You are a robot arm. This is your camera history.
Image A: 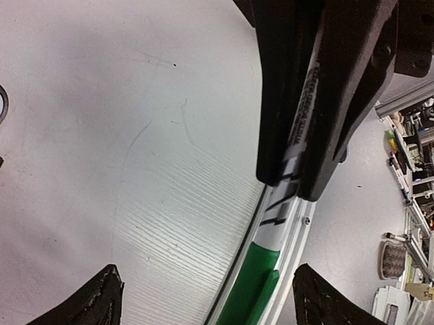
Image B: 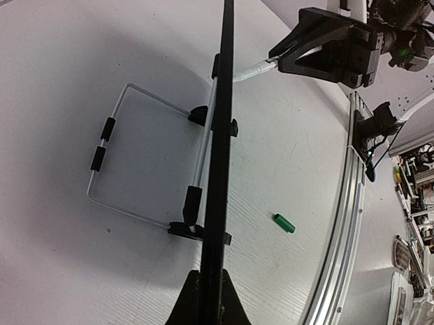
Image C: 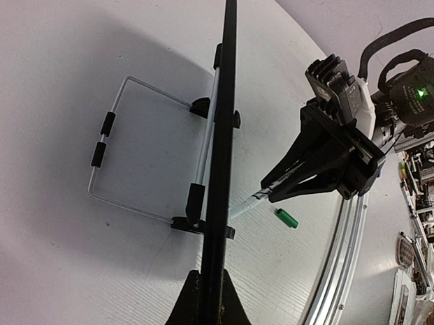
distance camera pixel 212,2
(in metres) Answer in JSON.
{"estimate_m": 0.435}
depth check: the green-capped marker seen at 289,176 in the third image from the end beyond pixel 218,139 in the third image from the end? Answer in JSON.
{"estimate": false}
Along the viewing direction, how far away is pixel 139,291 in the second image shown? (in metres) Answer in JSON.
{"estimate_m": 0.217}
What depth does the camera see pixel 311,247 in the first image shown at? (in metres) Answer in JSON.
{"estimate_m": 0.313}
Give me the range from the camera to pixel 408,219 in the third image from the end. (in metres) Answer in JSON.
{"estimate_m": 0.551}
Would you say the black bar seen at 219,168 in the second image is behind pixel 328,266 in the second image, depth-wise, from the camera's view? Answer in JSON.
{"estimate": false}
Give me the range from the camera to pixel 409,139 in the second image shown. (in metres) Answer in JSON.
{"estimate_m": 0.735}
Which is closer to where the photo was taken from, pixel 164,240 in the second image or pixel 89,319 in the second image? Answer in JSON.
{"estimate": "pixel 89,319 in the second image"}
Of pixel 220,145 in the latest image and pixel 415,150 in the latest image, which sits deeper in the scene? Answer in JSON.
{"estimate": "pixel 415,150 in the latest image"}
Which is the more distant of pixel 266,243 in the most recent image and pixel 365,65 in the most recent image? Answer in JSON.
{"estimate": "pixel 266,243 in the most recent image"}
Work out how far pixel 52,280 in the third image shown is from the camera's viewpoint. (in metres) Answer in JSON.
{"estimate_m": 0.173}
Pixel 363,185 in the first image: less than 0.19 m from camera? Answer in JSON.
{"estimate": false}
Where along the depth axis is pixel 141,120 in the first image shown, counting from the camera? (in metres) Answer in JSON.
{"estimate_m": 0.256}
